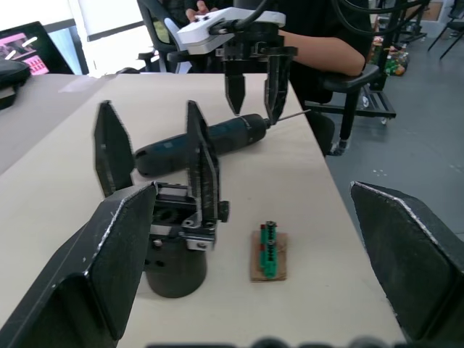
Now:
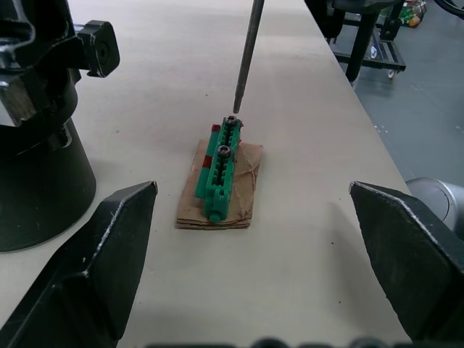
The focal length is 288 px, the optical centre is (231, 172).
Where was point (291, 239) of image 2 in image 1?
[307, 285]
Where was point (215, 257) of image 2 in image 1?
[272, 295]
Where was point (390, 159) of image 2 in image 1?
[357, 236]
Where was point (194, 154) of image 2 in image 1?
[251, 240]
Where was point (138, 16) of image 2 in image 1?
hidden
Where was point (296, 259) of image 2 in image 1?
[310, 294]
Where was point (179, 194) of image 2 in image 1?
[248, 264]
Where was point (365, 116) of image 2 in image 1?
[343, 207]
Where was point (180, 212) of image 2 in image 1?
[252, 274]
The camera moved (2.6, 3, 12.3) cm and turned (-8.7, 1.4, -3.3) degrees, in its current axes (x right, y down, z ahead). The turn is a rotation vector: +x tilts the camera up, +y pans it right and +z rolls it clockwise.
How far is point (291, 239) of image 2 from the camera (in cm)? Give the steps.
Same point in image 1: (307, 285)
Lens distortion: small
Corrected for the turn = (307, 285) rotated by (8.7, -1.4, 3.3) degrees = (291, 240)
Disparity in y = 240 - 239 = 1 px, too small to triangulate
Depth ≈ 10.3 cm
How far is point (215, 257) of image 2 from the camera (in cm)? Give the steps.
Same point in image 1: (272, 295)
Lens distortion: small
Corrected for the turn = (272, 295) rotated by (8.7, -1.4, 3.3) degrees = (257, 248)
Disparity in x = 257 - 215 = 42 px
Pixels from centre = 257 - 231 = 26 px
Depth = (focal length * move right - pixels from centre * move ahead) / disparity = (288 * 2.6 - 26 * 12.3) / 42 = (748.8 - 319.8) / 42 = 429 / 42 = 10.2 cm
